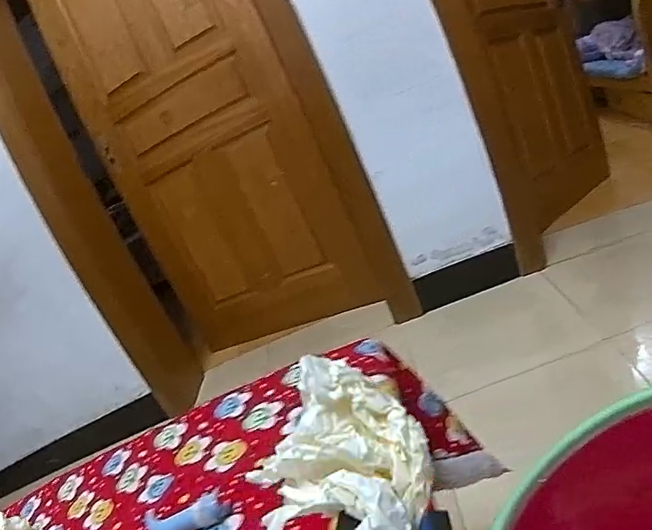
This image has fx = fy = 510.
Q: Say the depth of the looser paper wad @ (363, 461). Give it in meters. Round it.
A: 0.1
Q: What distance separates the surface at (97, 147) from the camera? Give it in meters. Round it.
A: 1.8
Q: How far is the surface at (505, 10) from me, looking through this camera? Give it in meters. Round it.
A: 1.7
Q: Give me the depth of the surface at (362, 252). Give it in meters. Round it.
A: 1.8
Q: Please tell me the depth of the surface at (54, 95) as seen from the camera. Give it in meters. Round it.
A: 1.8
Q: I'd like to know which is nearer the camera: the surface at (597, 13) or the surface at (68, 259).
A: surface at (68, 259)
